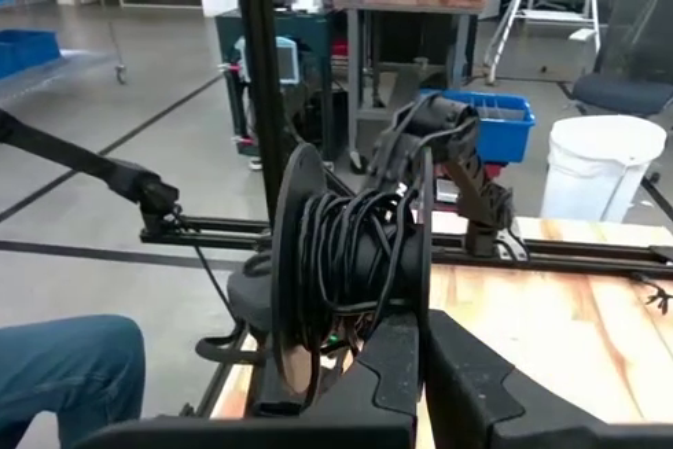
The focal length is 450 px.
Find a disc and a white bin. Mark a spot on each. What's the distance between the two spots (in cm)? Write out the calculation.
Disc: pixel (291, 254), depth ≈ 12.3 cm
White bin: pixel (602, 157), depth ≈ 170.3 cm
Gap in the image plane ≈ 95.6 cm
Depth gap = 170.3 − 12.3 = 158.0 cm
Distance = √(gap in the image plane² + depth gap²) = √(95.6² + 158.0²) = 184.7 cm
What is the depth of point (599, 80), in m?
2.679
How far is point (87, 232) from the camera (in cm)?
219.8
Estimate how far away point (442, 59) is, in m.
3.298
